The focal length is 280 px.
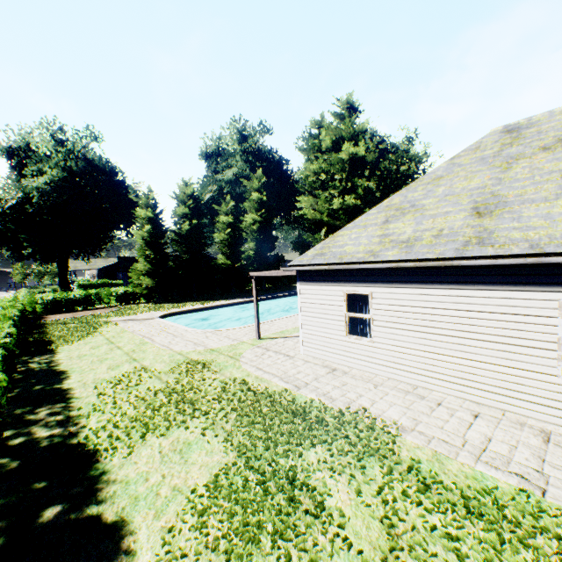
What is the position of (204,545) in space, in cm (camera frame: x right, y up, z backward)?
(-98, -339, -359)

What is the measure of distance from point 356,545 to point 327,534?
372 mm

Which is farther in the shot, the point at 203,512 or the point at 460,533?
the point at 203,512

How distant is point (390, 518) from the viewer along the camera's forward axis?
379cm

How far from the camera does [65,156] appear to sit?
3516 cm

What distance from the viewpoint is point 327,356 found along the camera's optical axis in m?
9.92

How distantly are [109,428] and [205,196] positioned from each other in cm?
4428

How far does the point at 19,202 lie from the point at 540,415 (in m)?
46.5

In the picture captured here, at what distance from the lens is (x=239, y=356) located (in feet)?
36.2

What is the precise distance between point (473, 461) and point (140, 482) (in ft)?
18.6

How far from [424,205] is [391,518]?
26.3 feet

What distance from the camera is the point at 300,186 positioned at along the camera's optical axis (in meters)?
40.2

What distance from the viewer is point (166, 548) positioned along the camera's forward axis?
359 cm

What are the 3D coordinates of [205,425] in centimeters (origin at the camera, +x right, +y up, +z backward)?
(-171, -326, -633)

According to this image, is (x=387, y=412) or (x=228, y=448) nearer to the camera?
(x=228, y=448)

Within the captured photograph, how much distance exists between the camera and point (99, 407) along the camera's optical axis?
24.6 ft

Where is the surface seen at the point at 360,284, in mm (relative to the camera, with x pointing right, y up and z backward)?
(2455, -122, -8680)

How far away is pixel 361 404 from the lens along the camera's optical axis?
6855mm

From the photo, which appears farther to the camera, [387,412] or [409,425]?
[387,412]

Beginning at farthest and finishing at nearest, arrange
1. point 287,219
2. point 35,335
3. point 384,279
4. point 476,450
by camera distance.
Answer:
point 287,219
point 35,335
point 384,279
point 476,450

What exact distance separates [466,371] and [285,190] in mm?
56986

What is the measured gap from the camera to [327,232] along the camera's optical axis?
131 ft

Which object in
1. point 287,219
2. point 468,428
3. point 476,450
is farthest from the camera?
point 287,219
